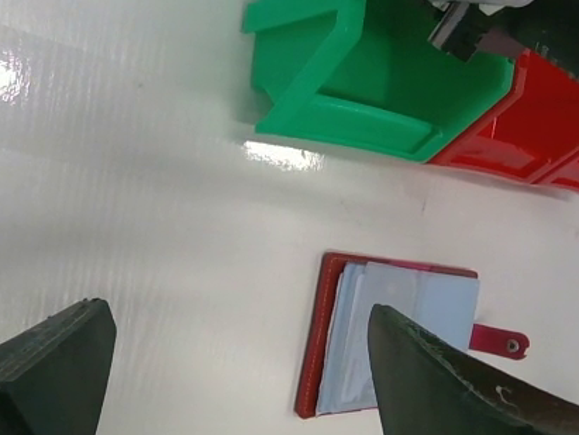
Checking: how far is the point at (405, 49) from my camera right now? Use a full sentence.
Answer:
Along the camera's viewing axis, the point at (405, 49) is 33.8 centimetres out.
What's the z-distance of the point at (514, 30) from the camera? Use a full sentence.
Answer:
The point at (514, 30) appears at a camera distance of 22.1 centimetres.
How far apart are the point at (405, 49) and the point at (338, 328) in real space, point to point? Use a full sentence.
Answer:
The distance separating the point at (405, 49) and the point at (338, 328) is roughly 17.2 centimetres.
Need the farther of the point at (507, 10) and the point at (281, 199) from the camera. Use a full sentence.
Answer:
Of the point at (507, 10) and the point at (281, 199), the more distant from the viewpoint is the point at (281, 199).
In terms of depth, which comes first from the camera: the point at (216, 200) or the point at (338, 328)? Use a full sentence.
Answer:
Measured from the camera, the closer of the point at (216, 200) and the point at (338, 328) is the point at (216, 200).
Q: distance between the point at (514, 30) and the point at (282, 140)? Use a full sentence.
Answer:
The point at (514, 30) and the point at (282, 140) sit about 12.6 centimetres from each other.
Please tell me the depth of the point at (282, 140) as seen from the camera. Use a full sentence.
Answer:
In this image, the depth of the point at (282, 140) is roughly 30.4 centimetres.
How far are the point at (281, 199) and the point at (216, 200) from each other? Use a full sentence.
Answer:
The real-world distance between the point at (281, 199) and the point at (216, 200) is approximately 4.2 centimetres.
